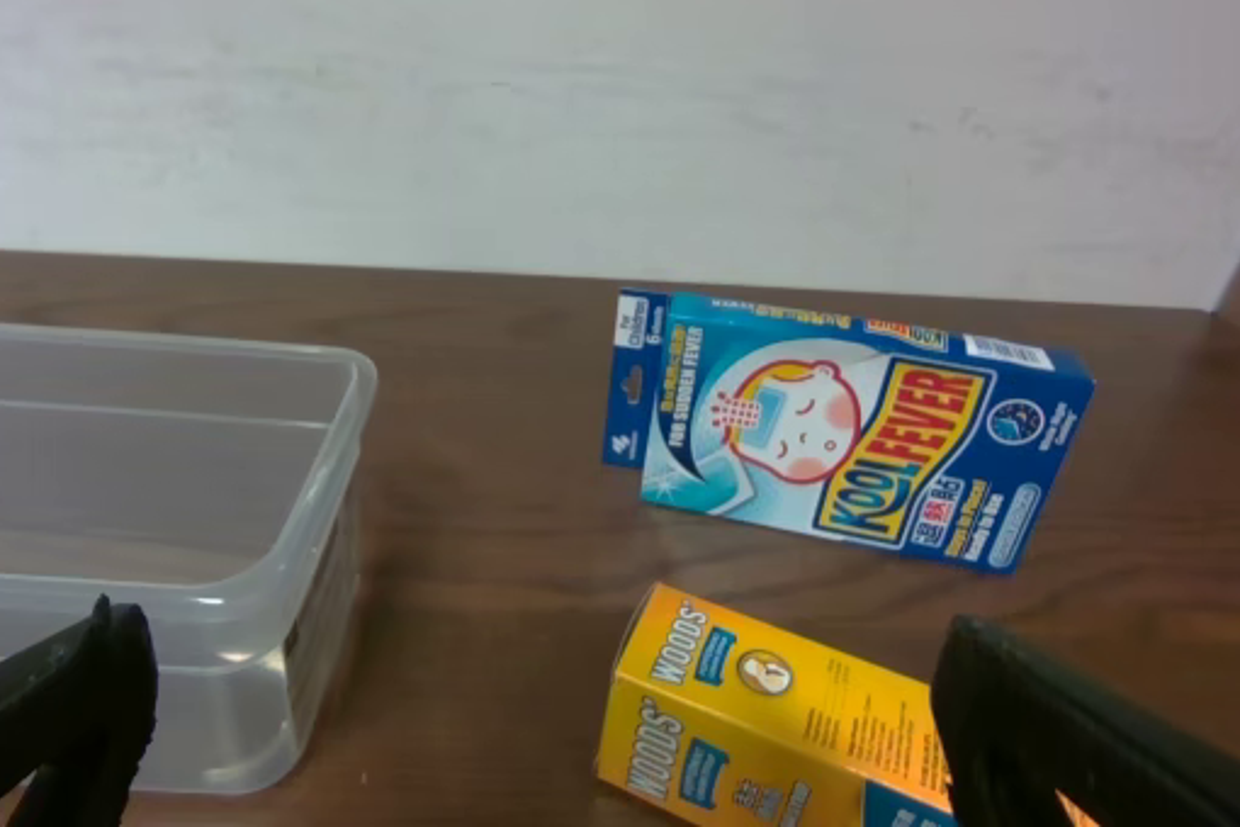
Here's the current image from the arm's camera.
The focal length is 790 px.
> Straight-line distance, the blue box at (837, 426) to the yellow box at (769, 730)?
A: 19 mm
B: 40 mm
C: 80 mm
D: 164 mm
D
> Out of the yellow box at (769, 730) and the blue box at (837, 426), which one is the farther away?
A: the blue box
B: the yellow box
A
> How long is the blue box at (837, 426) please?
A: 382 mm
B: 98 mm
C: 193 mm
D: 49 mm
C
